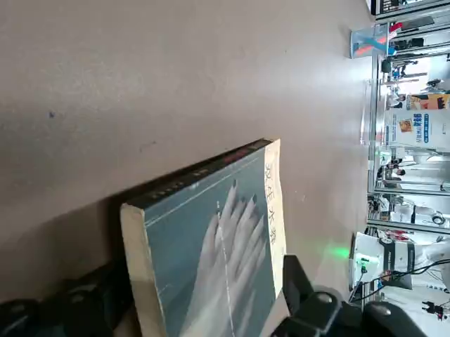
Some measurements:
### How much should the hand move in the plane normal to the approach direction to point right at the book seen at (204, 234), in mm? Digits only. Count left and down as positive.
4, -15

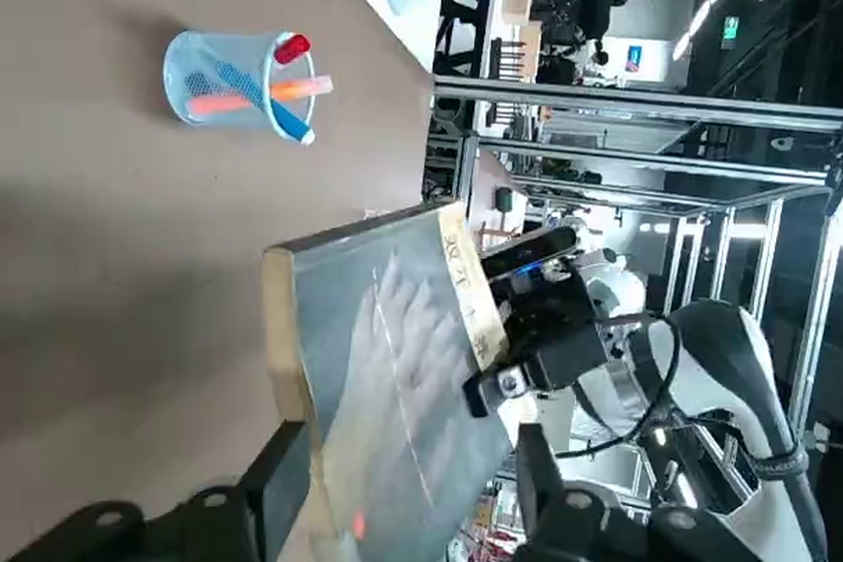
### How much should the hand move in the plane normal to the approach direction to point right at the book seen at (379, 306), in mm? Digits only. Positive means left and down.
20, -27

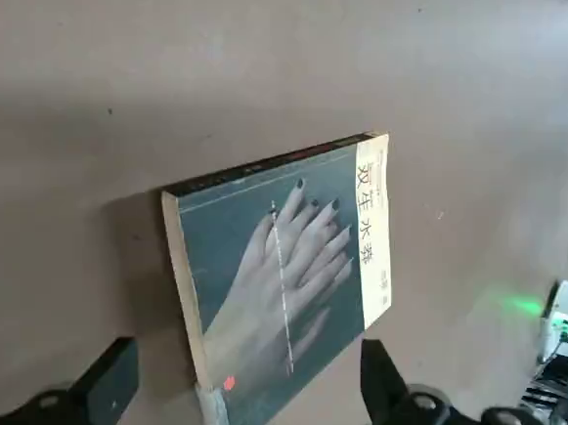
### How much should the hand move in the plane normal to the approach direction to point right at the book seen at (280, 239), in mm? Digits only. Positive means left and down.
-12, -29

